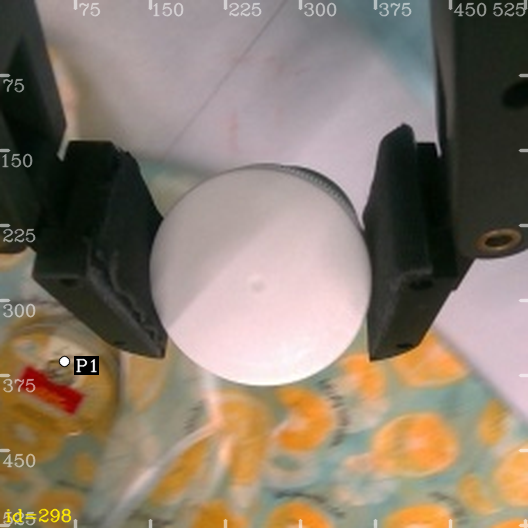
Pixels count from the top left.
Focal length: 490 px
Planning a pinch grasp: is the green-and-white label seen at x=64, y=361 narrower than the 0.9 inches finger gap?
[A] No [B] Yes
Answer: A
